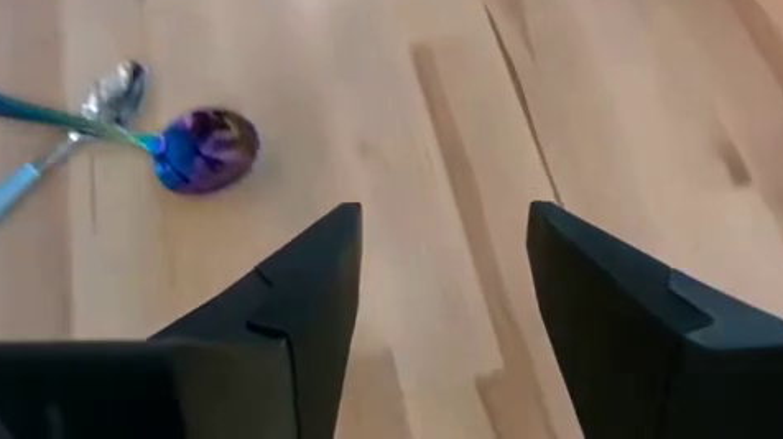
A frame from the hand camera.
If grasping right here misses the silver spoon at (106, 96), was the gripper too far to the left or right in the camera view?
right

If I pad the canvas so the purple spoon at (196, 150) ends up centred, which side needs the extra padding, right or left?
left

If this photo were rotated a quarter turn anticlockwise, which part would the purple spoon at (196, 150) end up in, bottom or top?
bottom

